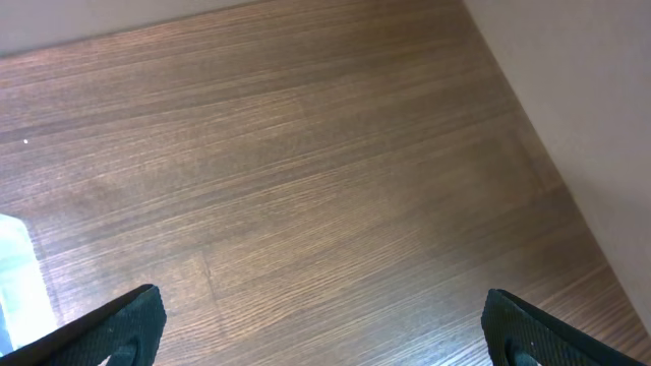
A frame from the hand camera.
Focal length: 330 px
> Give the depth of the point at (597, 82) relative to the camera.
Close to 15.5 inches.
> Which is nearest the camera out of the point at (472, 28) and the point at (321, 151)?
The point at (321, 151), by the look of it.
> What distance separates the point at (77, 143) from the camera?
The camera is 14.1 inches from the point at (77, 143).
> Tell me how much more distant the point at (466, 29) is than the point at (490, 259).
Close to 3.5 inches.
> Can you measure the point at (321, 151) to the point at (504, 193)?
That's roughly 10.1 inches.
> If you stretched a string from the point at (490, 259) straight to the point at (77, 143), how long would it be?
Estimated: 20.0 inches.
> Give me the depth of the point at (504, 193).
Roughly 17.6 inches.
